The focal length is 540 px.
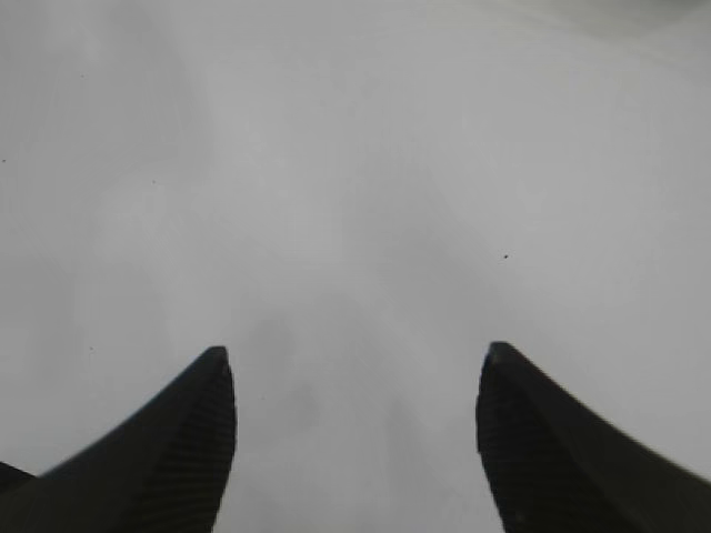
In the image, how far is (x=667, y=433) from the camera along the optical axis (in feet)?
0.890

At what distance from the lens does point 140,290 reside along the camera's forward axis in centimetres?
28.0

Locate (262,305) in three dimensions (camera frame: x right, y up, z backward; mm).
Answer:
(-49, -31, -278)

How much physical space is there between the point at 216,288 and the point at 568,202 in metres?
0.181

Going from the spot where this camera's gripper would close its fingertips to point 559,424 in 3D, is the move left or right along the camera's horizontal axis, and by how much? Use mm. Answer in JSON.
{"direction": "right", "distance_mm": 32}

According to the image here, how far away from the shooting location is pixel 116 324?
28.1 cm

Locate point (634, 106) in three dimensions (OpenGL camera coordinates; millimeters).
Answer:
(135, 68, -268)

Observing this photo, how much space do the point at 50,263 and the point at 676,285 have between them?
0.313 metres

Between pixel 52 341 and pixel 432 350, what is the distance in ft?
0.638

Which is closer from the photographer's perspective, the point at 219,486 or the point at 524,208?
the point at 219,486

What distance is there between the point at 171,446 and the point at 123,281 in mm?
218

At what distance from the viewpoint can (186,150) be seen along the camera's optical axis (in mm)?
277

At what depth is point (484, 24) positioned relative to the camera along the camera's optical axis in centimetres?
27.0

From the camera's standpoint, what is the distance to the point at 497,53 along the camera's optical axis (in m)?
0.270

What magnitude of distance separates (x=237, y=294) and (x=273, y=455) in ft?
0.277

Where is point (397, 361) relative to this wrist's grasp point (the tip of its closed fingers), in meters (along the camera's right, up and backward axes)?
(0.021, -0.033, -0.155)

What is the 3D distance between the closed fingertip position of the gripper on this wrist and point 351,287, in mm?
155

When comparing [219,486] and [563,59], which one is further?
[563,59]

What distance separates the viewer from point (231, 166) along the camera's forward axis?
0.906ft

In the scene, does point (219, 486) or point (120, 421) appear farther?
point (120, 421)

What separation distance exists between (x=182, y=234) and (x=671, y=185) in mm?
243

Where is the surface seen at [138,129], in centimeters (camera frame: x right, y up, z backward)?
(-11.1, 5.9, -27.7)

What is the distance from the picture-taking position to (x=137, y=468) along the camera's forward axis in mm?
74

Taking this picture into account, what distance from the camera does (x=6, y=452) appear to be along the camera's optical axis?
0.936ft

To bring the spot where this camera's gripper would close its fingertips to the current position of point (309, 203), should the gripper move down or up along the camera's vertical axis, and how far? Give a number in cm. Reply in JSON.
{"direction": "up", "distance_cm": 4.6}
